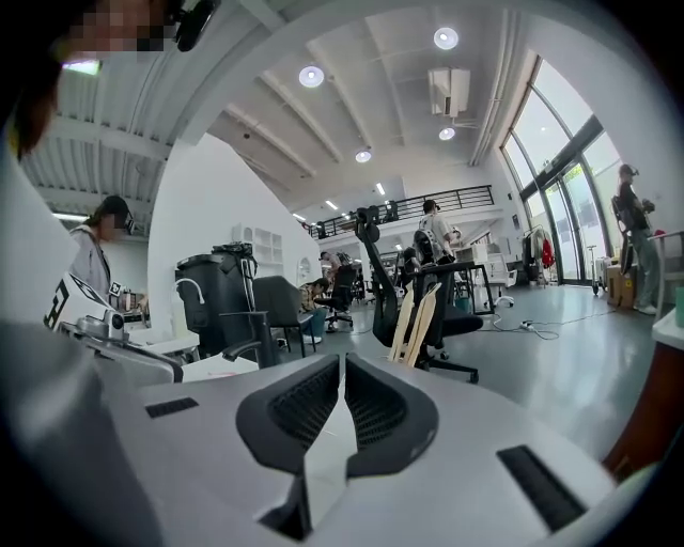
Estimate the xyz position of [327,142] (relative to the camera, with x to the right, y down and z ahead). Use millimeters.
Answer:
(-574, -4773, 4859)

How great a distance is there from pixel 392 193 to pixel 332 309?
17.697 feet

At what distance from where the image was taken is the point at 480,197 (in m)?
4.14

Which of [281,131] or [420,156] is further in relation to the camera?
[420,156]

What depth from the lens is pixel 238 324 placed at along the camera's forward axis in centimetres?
116.4

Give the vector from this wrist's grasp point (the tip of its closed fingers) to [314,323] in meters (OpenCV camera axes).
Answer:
(-0.310, 0.482, 1.616)

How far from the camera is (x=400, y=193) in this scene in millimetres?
5743

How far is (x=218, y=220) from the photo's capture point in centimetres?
210.0

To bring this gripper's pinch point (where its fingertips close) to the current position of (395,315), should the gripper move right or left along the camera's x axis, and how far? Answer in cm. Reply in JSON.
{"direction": "right", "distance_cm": 26.6}

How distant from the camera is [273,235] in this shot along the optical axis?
122.24 inches

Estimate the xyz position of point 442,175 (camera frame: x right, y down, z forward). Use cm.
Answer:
(358.6, -357.4, 474.5)

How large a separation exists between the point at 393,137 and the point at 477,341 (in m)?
6.56

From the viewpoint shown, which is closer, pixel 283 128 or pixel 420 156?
pixel 283 128

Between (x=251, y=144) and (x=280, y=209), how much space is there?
3.44m

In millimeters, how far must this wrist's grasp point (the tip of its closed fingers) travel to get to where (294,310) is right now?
1178

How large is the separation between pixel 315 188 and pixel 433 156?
191.45 inches

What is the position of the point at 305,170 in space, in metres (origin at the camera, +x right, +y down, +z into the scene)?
(-1.595, -4.343, 5.941)

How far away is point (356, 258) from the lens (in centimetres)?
639.1

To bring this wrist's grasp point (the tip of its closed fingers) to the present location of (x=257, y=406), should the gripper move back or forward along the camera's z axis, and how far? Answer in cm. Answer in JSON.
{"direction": "back", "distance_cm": 5.6}

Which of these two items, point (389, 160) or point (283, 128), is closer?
point (283, 128)

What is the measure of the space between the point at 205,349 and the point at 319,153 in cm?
691.6

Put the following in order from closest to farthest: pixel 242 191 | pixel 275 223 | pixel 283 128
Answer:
pixel 242 191 < pixel 275 223 < pixel 283 128

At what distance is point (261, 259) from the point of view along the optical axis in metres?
2.79

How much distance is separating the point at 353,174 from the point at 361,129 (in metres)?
1.79

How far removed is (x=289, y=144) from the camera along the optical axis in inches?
187.71

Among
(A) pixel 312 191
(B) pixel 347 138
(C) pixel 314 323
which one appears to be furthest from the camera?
(A) pixel 312 191

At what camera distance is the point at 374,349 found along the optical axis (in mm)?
1598
